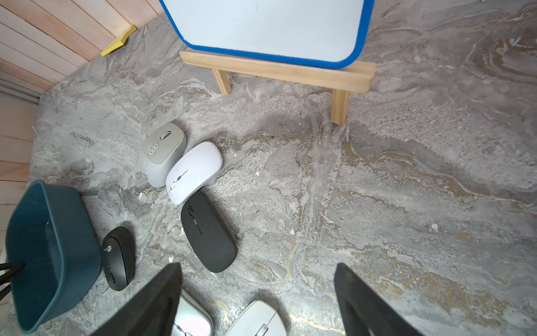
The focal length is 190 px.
Query: If the gripper moved a little to the right in this view, would it get closer to the white mouse at (198, 165)?
Result: no
Query: If you crop this photo a little at a time from the bottom edge, which of the white mouse at (198, 165) or the black mouse at (118, 250) gets cut off first?
Result: the black mouse
